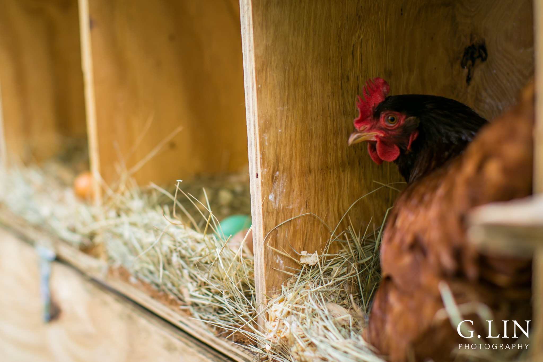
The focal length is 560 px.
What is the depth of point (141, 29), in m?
0.850
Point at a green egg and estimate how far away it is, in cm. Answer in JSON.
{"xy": [234, 225], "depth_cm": 70.6}
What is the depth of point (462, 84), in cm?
63.9
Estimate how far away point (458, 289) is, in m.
0.405
